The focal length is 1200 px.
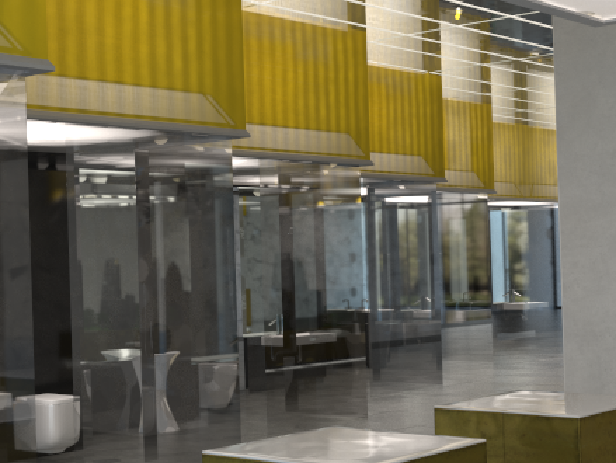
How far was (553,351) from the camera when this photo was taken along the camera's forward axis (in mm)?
31077

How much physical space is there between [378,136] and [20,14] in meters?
13.7

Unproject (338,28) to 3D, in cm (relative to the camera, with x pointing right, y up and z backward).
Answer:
(42, 300, -1809)

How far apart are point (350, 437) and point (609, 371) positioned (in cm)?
497

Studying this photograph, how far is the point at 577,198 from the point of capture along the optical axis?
42.7 feet

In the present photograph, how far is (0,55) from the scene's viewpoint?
26.9 feet

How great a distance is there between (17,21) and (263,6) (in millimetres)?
8334

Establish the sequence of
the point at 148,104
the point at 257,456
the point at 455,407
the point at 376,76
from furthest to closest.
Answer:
the point at 376,76
the point at 148,104
the point at 455,407
the point at 257,456

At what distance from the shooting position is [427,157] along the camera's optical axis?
23.0 meters

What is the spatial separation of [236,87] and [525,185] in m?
20.4

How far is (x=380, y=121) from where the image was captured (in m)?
21.8

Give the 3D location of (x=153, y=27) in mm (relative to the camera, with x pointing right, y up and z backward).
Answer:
(-1635, 2158, -12611)

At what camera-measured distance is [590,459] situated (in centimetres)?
983

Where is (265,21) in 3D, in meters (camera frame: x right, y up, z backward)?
(-0.60, 2.89, -16.69)

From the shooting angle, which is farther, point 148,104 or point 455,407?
point 148,104

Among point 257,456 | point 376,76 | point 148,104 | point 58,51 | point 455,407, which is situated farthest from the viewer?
point 376,76

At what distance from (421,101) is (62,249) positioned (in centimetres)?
953

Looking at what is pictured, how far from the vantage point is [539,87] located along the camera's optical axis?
2592cm

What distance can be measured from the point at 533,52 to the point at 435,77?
2.43 meters

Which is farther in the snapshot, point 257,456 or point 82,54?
point 82,54

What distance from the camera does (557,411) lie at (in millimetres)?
10001

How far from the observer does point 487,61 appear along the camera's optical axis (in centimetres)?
2208

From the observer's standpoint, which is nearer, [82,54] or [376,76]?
[82,54]
